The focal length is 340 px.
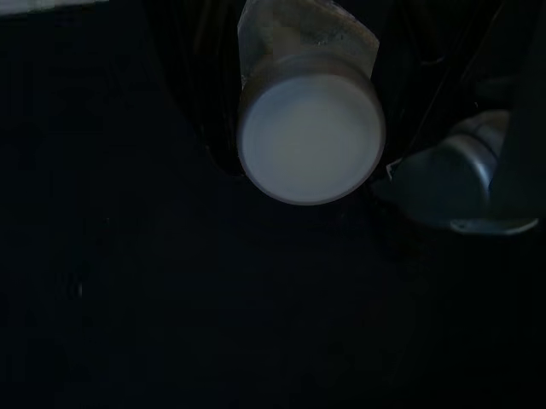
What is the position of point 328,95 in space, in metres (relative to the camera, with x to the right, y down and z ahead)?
(0.012, -0.026, 0.074)

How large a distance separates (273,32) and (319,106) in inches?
1.91

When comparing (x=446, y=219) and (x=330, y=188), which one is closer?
(x=330, y=188)

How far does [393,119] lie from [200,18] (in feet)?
0.15

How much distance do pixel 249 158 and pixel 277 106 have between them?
0.01 meters

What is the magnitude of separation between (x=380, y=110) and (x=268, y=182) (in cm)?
3.2

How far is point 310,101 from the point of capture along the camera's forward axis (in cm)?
7.5

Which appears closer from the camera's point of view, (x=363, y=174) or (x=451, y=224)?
(x=363, y=174)

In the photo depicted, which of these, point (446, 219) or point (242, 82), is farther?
point (446, 219)

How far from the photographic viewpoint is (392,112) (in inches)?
3.03

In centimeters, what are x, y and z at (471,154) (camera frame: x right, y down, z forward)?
(14.4, -4.2, 24.5)

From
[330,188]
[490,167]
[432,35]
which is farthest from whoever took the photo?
[490,167]

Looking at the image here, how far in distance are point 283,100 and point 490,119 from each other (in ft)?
0.77

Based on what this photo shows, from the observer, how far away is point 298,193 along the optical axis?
3.46 inches

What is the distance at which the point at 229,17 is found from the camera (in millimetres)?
63

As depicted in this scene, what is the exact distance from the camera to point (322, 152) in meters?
0.08

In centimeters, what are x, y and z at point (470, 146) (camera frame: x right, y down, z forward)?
(14.8, -5.0, 25.3)

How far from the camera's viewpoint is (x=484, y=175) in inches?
8.92

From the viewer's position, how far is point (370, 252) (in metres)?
0.56

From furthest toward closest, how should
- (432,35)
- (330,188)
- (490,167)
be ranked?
(490,167) > (330,188) > (432,35)

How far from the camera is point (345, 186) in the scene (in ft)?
0.28

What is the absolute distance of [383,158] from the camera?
0.09m
